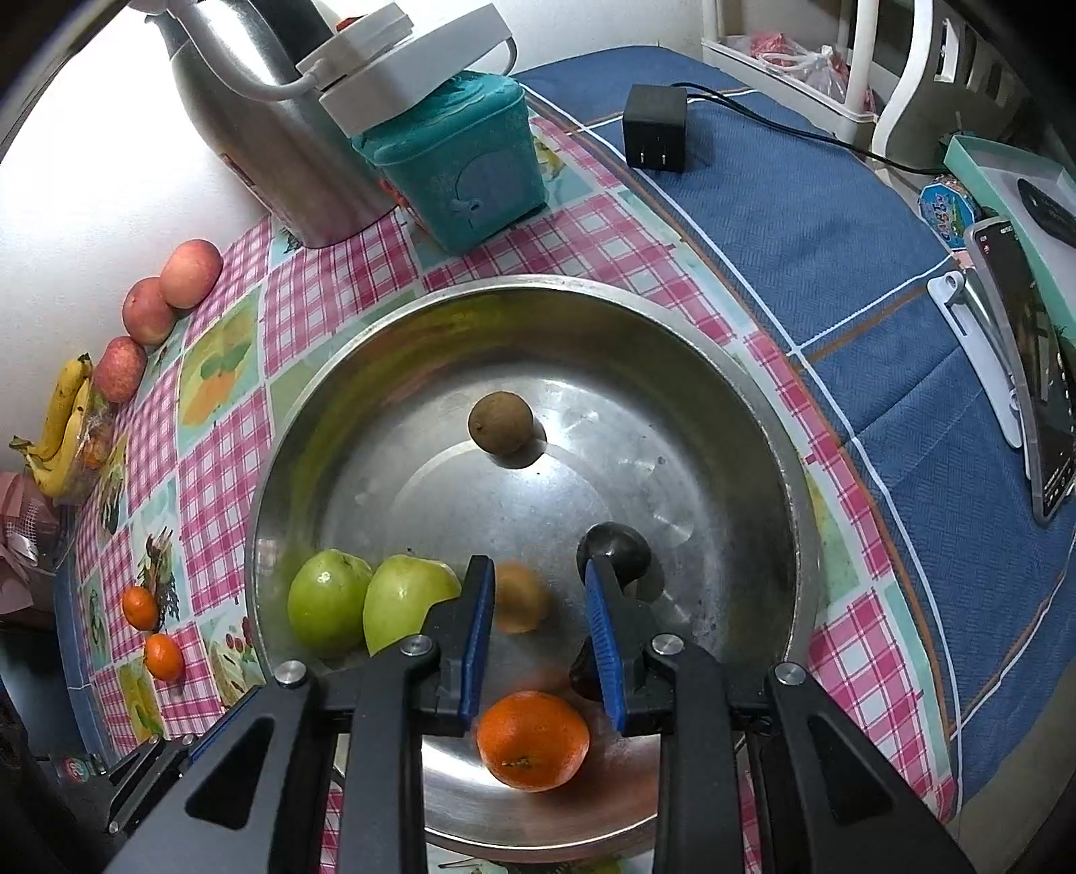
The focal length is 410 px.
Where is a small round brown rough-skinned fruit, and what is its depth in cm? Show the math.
Pixel: (502, 420)
Edges: (474, 441), (528, 405)
Size in pixels = sqrt((528 - 474)**2 + (441 - 405)**2) = 65 px
Physical size ~ 2.5 cm
Depth = focal length * physical size / size in pixels = 410 * 2.5 / 65 = 15.8 cm
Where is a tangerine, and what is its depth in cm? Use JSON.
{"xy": [532, 739], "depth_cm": 11.3}
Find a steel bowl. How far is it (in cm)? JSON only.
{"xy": [659, 438], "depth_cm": 15.6}
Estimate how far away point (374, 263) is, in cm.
22.7
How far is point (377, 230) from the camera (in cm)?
23.8
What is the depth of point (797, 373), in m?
0.152
